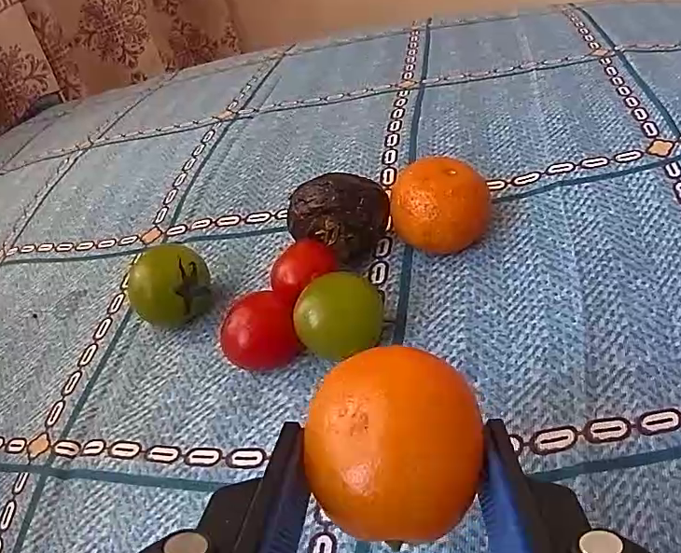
Which is further into the scene, the surface at (404, 154) or the green tomato at (168, 283)? -> surface at (404, 154)
Tell me the distance from the viewpoint to the dark avocado. I need it in cm. Just the number. -> 21.3
depth from camera for the surface at (37, 474)
I need it in cm. Just the number. -> 18.7
I'd like to know how much farther the surface at (461, 109) is than the large orange at (393, 441) from where the camera is. I need it in cm. Just the number. -> 20.2
Identify the one closer to the camera: the surface at (112, 378) or the surface at (513, 148). -> surface at (112, 378)
